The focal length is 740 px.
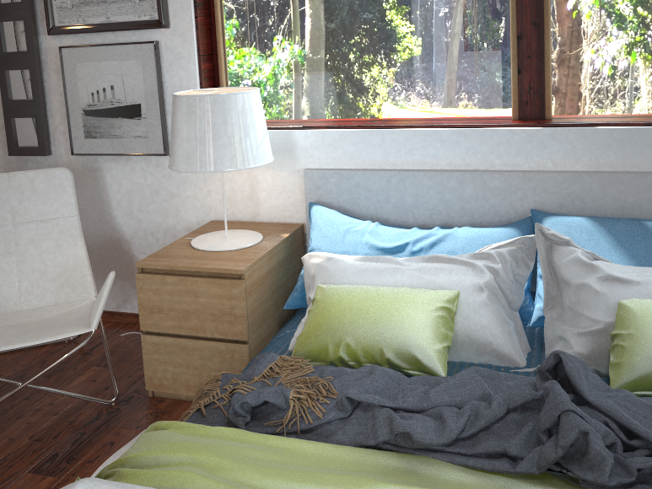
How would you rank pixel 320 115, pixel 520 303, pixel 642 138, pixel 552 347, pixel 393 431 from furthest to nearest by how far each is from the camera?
pixel 320 115, pixel 642 138, pixel 520 303, pixel 552 347, pixel 393 431

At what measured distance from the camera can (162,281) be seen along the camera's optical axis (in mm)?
2649

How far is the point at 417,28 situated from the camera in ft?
9.40

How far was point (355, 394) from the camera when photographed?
72.0 inches

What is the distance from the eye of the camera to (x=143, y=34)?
310 centimetres

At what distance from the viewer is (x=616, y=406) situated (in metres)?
1.66

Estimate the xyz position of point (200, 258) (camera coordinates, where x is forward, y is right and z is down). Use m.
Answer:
(2.69, -0.45, 0.05)

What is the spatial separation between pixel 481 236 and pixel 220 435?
4.10 feet

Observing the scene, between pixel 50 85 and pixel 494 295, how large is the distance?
2232 millimetres

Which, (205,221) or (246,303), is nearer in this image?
(246,303)

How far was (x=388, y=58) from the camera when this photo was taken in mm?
2939

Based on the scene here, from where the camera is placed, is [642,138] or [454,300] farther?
[642,138]

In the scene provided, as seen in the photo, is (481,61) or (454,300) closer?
(454,300)

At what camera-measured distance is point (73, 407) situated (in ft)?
9.10

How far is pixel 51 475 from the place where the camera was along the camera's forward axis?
7.78ft

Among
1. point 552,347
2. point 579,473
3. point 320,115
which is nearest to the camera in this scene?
point 579,473

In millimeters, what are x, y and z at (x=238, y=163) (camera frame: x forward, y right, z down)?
(2627, -315, -289)

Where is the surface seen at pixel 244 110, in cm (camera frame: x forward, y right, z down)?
(262, -30, -48)

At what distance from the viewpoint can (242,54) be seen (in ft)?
10.3

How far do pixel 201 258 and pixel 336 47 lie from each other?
3.42 feet

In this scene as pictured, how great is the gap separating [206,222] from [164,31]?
85cm

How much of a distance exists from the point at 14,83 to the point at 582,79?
98.5 inches

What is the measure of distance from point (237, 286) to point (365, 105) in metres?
0.97
